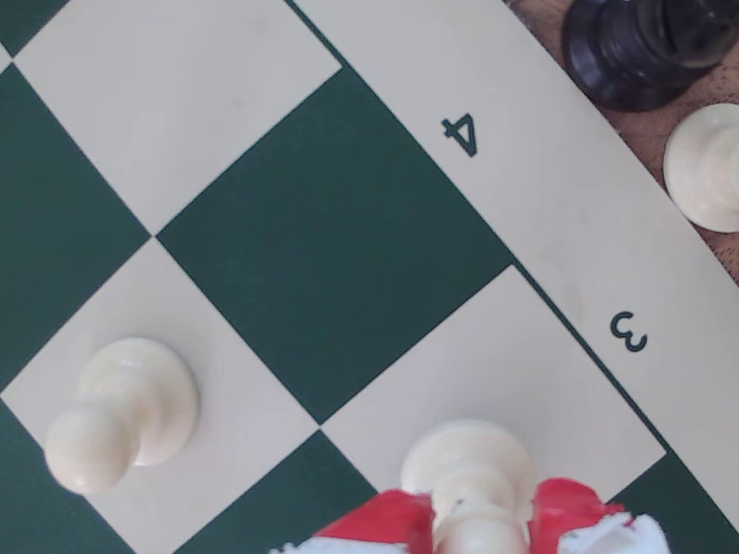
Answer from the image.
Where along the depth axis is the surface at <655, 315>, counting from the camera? 13.4cm
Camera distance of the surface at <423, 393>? 13.7cm
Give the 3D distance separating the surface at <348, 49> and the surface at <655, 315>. 5.9cm
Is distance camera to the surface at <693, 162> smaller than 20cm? Yep
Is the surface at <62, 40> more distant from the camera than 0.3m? Nope
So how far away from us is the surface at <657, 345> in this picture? 13.5cm
